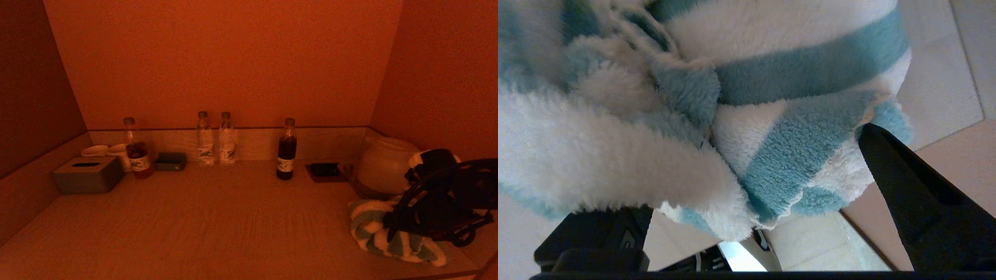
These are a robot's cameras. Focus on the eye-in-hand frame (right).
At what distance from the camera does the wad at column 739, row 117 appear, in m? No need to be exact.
~0.11 m
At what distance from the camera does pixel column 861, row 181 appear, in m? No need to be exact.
~0.12 m
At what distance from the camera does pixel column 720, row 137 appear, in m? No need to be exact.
~0.11 m
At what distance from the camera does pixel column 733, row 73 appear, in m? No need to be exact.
~0.10 m
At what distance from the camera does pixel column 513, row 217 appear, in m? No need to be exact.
~0.20 m
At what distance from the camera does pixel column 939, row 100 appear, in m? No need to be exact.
~0.19 m
